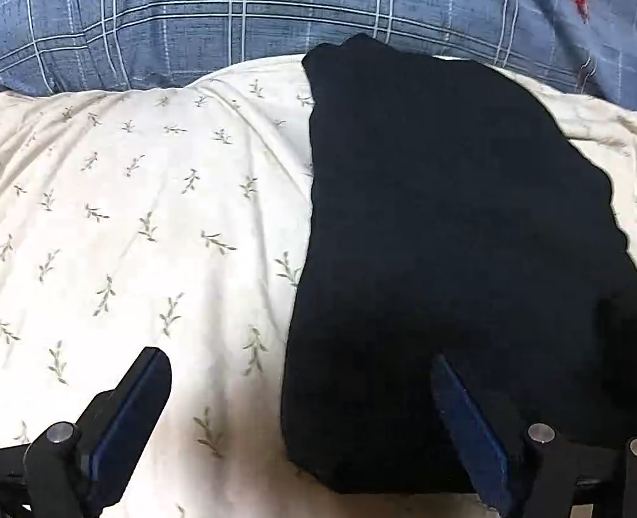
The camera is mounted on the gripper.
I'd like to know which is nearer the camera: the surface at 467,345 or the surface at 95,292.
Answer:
The surface at 467,345.
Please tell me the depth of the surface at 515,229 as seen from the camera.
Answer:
7.6 in.
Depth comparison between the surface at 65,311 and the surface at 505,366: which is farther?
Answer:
The surface at 65,311.
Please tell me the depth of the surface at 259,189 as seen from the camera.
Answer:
10.6 in.
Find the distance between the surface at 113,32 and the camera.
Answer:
13.2 in.
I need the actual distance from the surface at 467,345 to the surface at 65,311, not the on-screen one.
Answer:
8.8 in.
